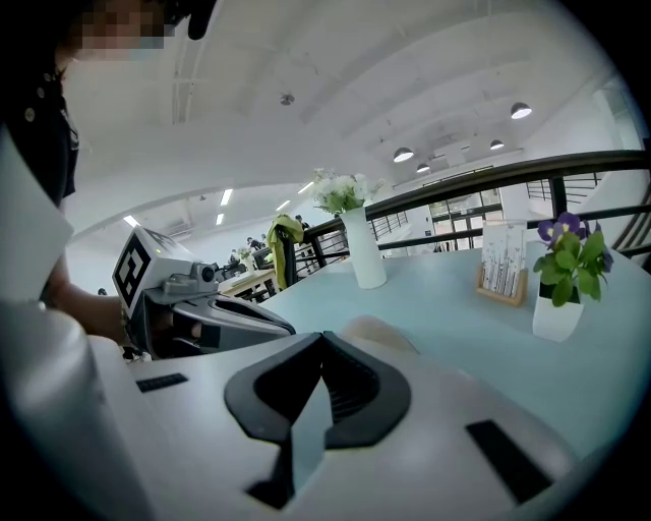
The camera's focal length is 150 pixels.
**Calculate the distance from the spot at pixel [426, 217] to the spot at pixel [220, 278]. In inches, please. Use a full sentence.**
The spot at pixel [426, 217] and the spot at pixel [220, 278] are 283.3 inches apart.

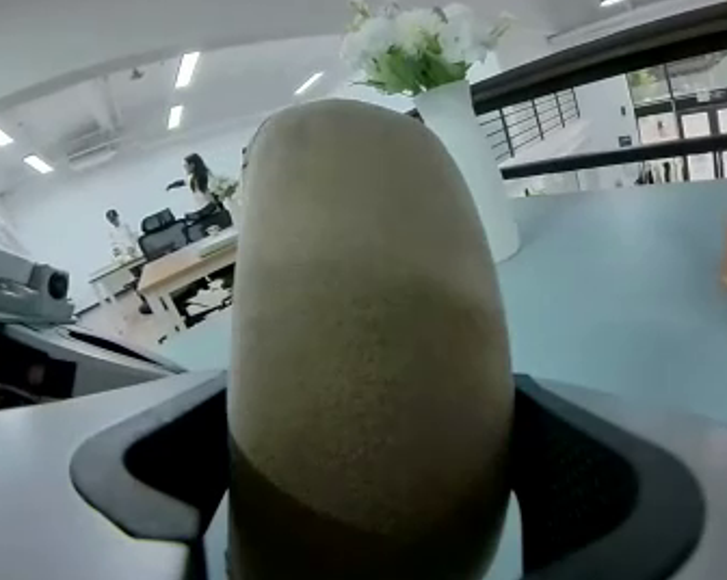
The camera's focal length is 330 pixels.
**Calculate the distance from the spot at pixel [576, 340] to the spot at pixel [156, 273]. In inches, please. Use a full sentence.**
The spot at pixel [576, 340] and the spot at pixel [156, 273] are 73.9 inches apart.

